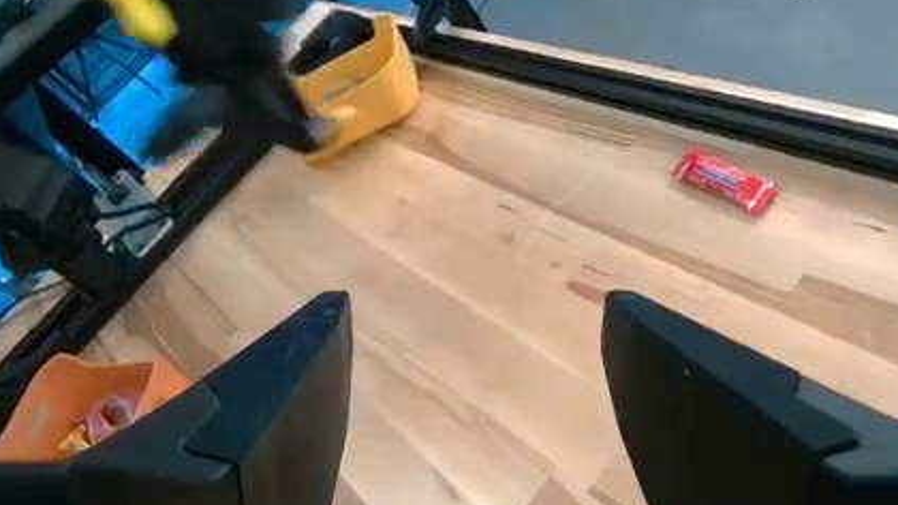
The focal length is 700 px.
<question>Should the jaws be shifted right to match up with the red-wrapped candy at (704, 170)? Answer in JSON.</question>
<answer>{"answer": true}</answer>
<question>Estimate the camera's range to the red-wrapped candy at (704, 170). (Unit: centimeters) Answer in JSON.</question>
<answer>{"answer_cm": 43.5}</answer>
